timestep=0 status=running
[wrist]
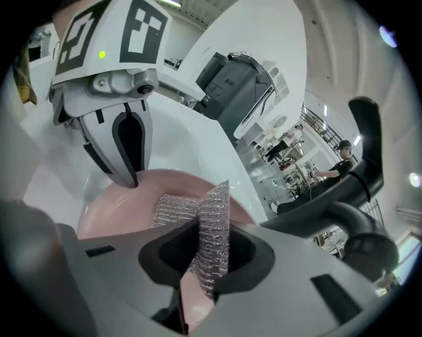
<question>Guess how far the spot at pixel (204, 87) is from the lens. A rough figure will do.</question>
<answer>about 1.1 m</answer>
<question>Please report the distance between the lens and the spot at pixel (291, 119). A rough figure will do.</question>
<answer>about 2.6 m</answer>
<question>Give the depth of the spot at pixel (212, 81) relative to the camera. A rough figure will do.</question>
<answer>about 0.9 m</answer>
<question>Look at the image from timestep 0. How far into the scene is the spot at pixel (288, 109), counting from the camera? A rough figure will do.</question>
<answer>about 2.2 m</answer>
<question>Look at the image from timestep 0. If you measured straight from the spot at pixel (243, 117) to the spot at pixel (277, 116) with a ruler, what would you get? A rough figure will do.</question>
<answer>about 2.3 m</answer>
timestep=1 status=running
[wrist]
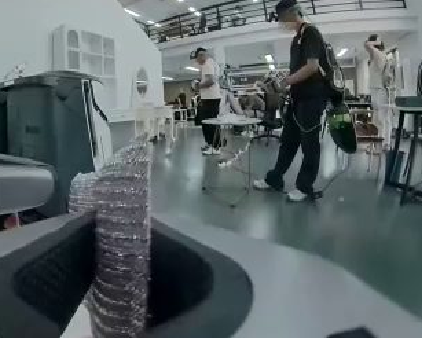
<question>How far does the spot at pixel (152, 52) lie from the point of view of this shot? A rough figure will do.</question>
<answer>about 3.8 m</answer>
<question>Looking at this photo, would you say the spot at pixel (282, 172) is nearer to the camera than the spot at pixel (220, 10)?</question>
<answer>yes</answer>
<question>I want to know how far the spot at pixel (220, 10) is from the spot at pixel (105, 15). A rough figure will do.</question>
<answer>about 3.9 m</answer>
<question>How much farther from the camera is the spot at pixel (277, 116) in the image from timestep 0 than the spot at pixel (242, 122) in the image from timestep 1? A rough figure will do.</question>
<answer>0.8 m</answer>
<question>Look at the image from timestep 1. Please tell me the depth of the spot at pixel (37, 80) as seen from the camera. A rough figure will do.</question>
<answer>about 0.8 m</answer>
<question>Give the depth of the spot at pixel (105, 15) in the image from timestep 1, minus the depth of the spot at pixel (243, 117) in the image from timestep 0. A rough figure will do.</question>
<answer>1.3 m</answer>
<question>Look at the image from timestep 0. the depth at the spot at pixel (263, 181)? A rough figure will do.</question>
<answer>about 1.7 m</answer>
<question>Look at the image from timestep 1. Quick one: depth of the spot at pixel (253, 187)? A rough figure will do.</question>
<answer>about 2.1 m</answer>
